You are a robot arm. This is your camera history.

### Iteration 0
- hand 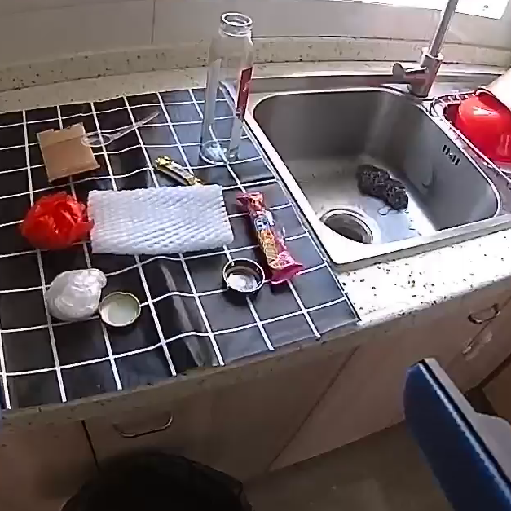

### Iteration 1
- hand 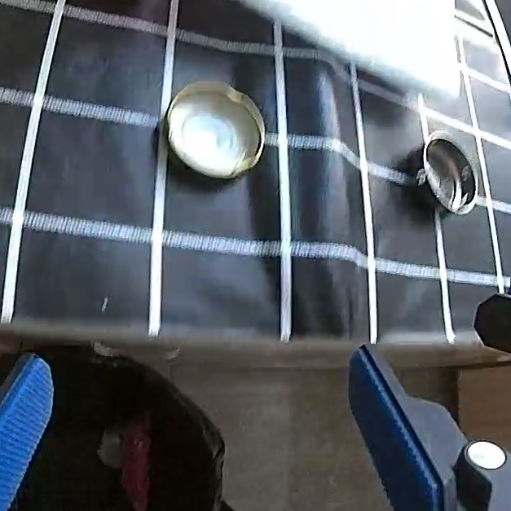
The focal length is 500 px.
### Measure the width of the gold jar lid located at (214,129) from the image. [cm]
4.4 cm

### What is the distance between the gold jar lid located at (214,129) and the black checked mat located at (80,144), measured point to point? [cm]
5.6 cm

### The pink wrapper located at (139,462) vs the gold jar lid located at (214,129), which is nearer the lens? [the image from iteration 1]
The gold jar lid

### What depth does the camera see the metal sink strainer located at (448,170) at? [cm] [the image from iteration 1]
25.0 cm

